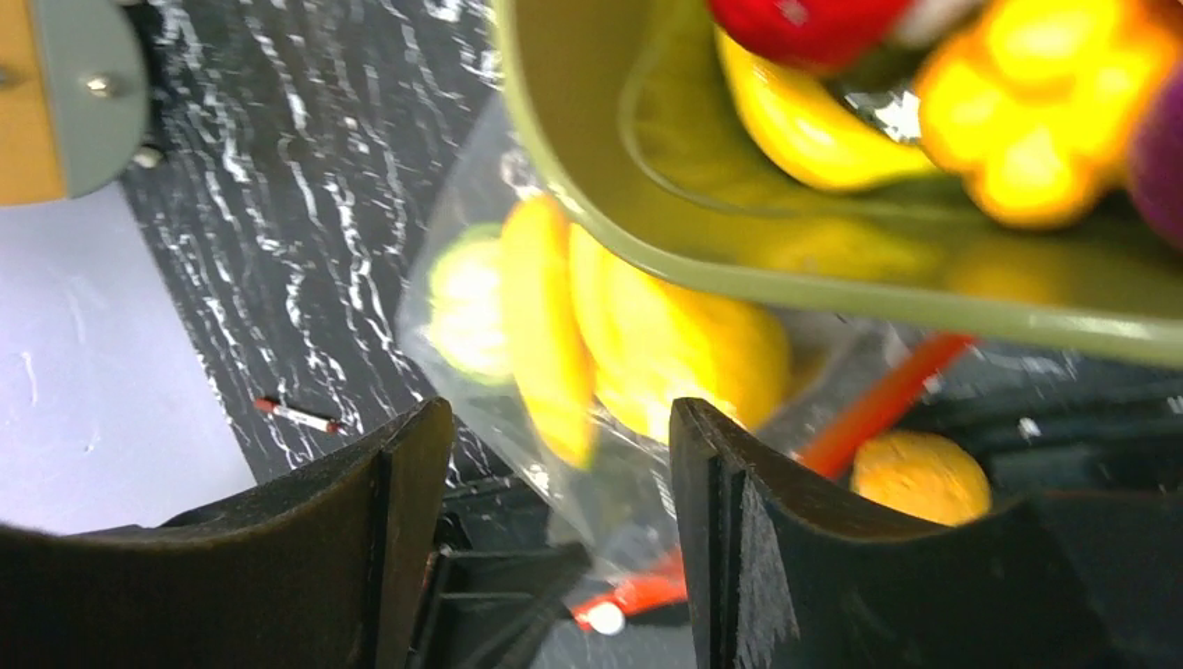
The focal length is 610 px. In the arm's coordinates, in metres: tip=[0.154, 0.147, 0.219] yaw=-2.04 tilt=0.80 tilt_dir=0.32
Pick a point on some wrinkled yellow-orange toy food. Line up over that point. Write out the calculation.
Wrinkled yellow-orange toy food: pixel (918, 474)
Spot straight below the gripper: (725, 310)
Offset right in the picture ≈ 0.072 m
Offset up in the picture ≈ -0.077 m
Picture right, in the arm's axes = (cos(yaw), sin(yaw)) = (cos(-2.04), sin(-2.04)) = (-0.452, -0.892)
Picture up, in the arm's axes = (-sin(yaw), cos(yaw)) = (0.892, -0.452)
Move = offset right * picture right + offset up * picture up = 0.072 * (-0.452, -0.892) + (-0.077) * (0.892, -0.452) = (-0.101, -0.029) m
New position = tip + move = (0.154, 0.147) + (-0.101, -0.029) = (0.053, 0.118) m
Length of the move = sqrt((-0.101)^2 + (-0.029)^2) = 0.105 m
Already lined up (within 0.02 m)? 0.105 >= 0.02, so no
